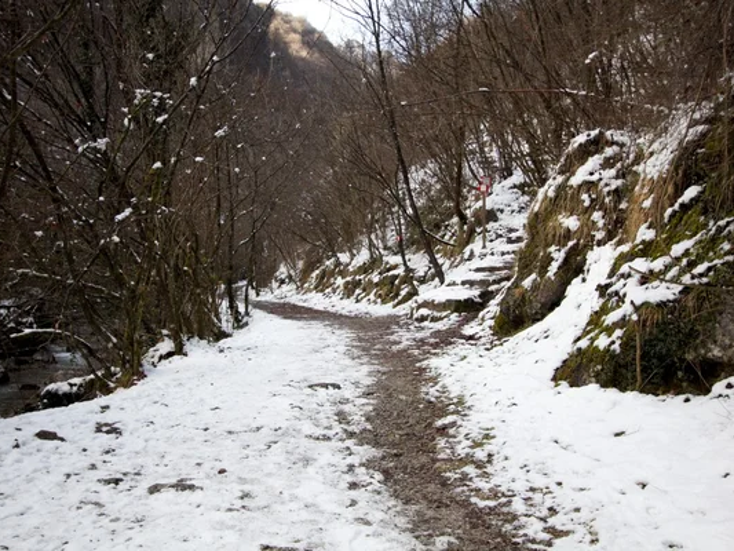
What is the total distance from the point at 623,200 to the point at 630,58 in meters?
2.09

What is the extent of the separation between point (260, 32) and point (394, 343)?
6601mm

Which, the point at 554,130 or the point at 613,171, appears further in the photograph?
the point at 554,130

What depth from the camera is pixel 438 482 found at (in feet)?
12.2

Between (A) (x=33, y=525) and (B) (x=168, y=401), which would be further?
(B) (x=168, y=401)

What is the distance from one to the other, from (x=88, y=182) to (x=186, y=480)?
7.03m

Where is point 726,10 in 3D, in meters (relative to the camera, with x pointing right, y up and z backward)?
(2.26, 1.67, -2.99)

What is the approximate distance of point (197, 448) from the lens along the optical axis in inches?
170

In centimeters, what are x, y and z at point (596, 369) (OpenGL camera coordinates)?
(227, -93, -468)

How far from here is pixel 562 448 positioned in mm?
3844

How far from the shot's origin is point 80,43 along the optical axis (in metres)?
7.98

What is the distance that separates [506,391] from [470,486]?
6.44 ft

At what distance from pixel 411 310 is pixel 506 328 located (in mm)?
5706

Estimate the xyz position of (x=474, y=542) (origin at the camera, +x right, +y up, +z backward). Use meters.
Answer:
(0.66, -1.65, -2.91)

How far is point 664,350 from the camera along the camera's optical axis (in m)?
4.05

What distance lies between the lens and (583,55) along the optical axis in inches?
252

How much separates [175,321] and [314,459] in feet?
21.4

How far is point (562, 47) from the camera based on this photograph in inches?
302

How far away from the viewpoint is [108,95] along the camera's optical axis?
8199 mm

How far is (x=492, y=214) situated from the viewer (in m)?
16.7

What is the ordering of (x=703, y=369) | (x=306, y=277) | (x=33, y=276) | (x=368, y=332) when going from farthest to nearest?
1. (x=306, y=277)
2. (x=368, y=332)
3. (x=33, y=276)
4. (x=703, y=369)

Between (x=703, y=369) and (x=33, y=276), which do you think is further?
(x=33, y=276)

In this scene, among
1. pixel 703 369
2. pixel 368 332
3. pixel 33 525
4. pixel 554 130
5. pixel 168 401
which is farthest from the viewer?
pixel 368 332
